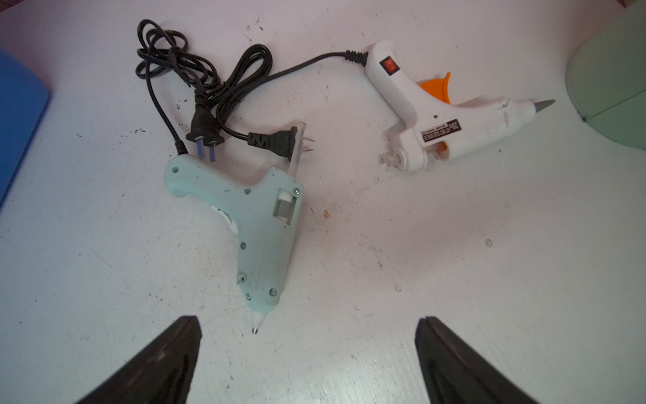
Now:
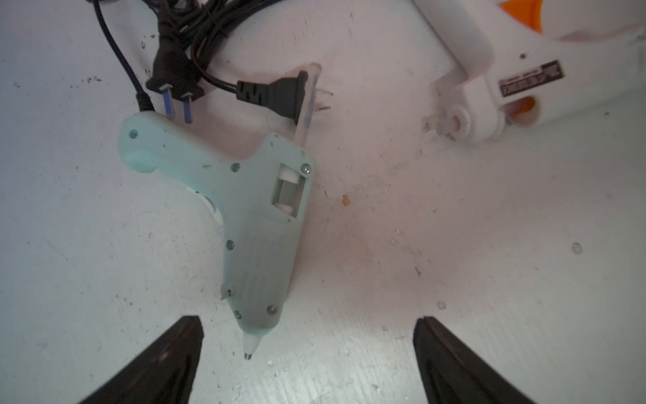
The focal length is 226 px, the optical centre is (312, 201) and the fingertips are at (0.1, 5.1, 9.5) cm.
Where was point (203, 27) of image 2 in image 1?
[224, 96]
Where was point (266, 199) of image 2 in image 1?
[269, 212]
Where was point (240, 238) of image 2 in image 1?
[250, 241]
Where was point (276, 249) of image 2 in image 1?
[276, 247]
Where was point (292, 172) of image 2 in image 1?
[287, 193]
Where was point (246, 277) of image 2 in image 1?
[254, 269]
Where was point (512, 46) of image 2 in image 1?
[428, 110]
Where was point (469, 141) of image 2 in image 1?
[407, 171]
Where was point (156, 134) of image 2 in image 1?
[191, 169]
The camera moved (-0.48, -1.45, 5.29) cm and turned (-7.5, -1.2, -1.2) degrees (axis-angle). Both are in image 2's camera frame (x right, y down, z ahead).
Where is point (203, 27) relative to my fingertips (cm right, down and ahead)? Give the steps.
Match in image 1: (224, 96)
Lens distortion: small
Without the rotation = (224, 96) rotated by (7.5, 1.2, 1.2) degrees = (226, 57)
Parallax in y = 57 - 27 = 30 px
Pixels from centre = 57 - 201 = -144 px
Depth = (focal length * move down - pixels from centre * move ahead) / parallax = (226 * (-1.45) - (-144) * 5.29) / 30 = (-327.7 - (-761.76)) / 30 = 434.06 / 30 = 14.5 cm
Right of the camera ≈ -7.0 cm
Down from the camera ≈ -10.4 cm
Offset = (right, down, depth) - fingertips = (-7.0, -10.4, 14.5) - (0.1, 5.1, 9.5) = (-7.1, -15.5, 5.0) cm
Between the fingers? no
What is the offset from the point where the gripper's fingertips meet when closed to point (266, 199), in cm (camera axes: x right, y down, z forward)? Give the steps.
Match in image 1: (269, 212)
Lens distortion: small
Without the rotation = (269, 212) rotated by (7.5, 1.2, 1.2) degrees = (274, 182)
Parallax in y = 182 - 199 = -17 px
Pixels from centre = 182 - 201 = -19 px
Depth = (focal length * move down - pixels from centre * move ahead) / parallax = (226 * (-1.45) - (-19) * 5.29) / (-17) = (-327.7 - (-100.51)) / (-17) = -227.19 / (-17) = 13.4 cm
Right of the camera = (x - centre x) * depth / focal length = (266 - 312) * 13.4 / 226 = -2.7 cm
Down from the camera = (y - centre y) * depth / focal length = (199 - 201) * 13.4 / 226 = -0.1 cm
Offset = (right, down, depth) - fingertips = (-2.7, -0.1, 13.4) - (0.1, 5.1, 9.5) = (-2.8, -5.2, 3.9) cm
Between the fingers? no
